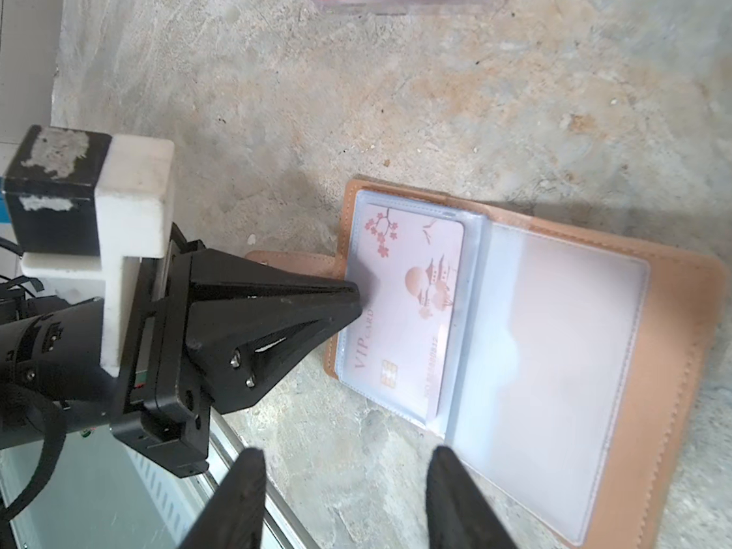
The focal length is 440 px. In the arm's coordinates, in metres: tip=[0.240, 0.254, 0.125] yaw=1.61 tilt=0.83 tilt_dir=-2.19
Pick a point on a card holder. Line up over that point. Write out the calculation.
Card holder: at (609, 373)
Going straight down, the gripper lands at: (520, 352)
Gap right in the image ≈ 0.032 m
Gap up in the image ≈ 0.000 m
Image right, in the arm's axes = (cos(yaw), sin(yaw)) = (cos(1.61), sin(1.61)) = (-0.039, 0.999)
Image up, in the arm's axes = (-sin(yaw), cos(yaw)) = (-0.999, -0.039)
Move = gap right × image right + gap up × image up = 0.032 × (-0.039, 0.999) + 0.000 × (-0.999, -0.039) = (-0.001, 0.032) m
Target = tip + move = (0.240, 0.254) + (-0.001, 0.032) = (0.239, 0.286) m
Length of the move = √((-0.001)² + 0.032²) = 0.032 m
Lined up before moving (within 0.02 m)? 0.032 ≥ 0.02, so no
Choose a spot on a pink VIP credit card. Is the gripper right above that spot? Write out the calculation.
Pink VIP credit card: at (405, 248)
Going straight down, the gripper lands at: (520, 352)
Gap right in the image ≈ -0.052 m
Gap up in the image ≈ 0.038 m
Image right, in the arm's axes = (cos(yaw), sin(yaw)) = (cos(1.61), sin(1.61)) = (-0.039, 0.999)
Image up, in the arm's axes = (-sin(yaw), cos(yaw)) = (-0.999, -0.039)
Move = gap right × image right + gap up × image up = -0.052 × (-0.039, 0.999) + 0.038 × (-0.999, -0.039) = (-0.036, -0.053) m
Target = tip + move = (0.240, 0.254) + (-0.036, -0.053) = (0.204, 0.201) m
Length of the move = √((-0.036)² + (-0.053)²) = 0.064 m
Lined up (within 0.02 m)? 0.064 ≥ 0.02, so no
